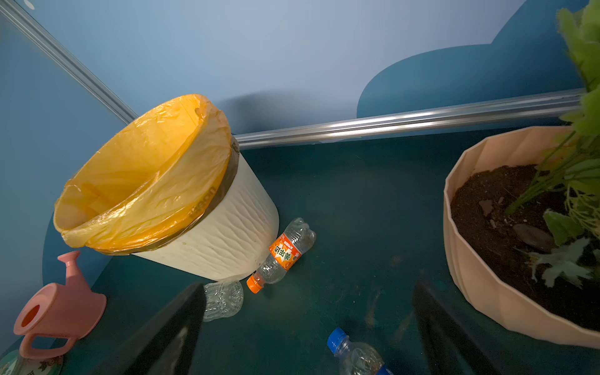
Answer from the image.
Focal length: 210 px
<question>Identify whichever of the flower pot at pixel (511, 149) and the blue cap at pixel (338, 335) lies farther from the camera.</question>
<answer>the blue cap</answer>
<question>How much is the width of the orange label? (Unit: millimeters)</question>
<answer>53 mm</answer>
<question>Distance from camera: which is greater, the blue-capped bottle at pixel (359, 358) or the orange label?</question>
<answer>the orange label</answer>
